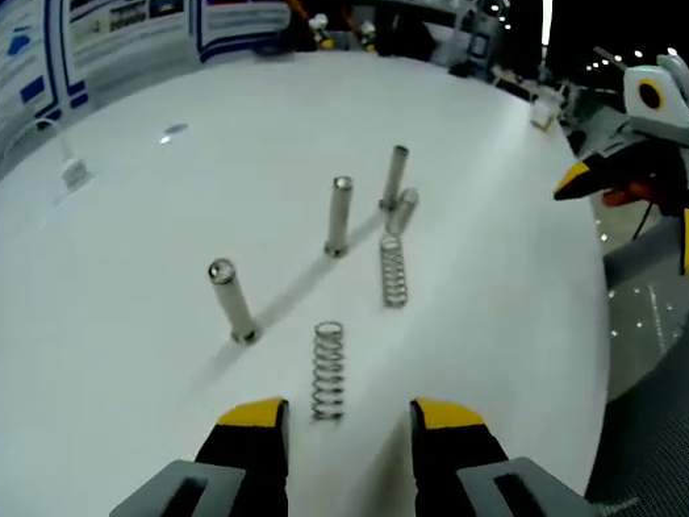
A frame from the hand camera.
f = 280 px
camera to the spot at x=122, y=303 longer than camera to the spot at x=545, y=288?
No.
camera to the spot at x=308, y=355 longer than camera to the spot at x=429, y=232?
No.
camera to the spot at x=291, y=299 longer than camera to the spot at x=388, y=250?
No.
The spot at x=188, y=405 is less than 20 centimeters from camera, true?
Yes.
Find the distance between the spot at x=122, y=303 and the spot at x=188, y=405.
9.1 centimeters.
